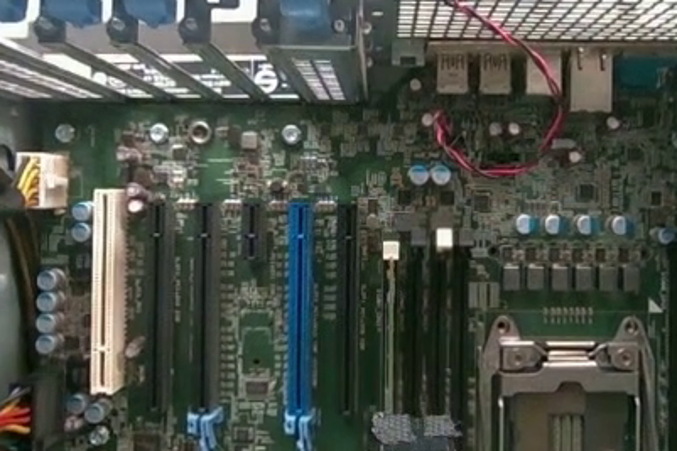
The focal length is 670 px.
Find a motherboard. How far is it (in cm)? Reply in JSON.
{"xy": [272, 276], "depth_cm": 29.2}
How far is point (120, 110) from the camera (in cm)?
29.4
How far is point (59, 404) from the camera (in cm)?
28.2
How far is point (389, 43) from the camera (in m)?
0.263
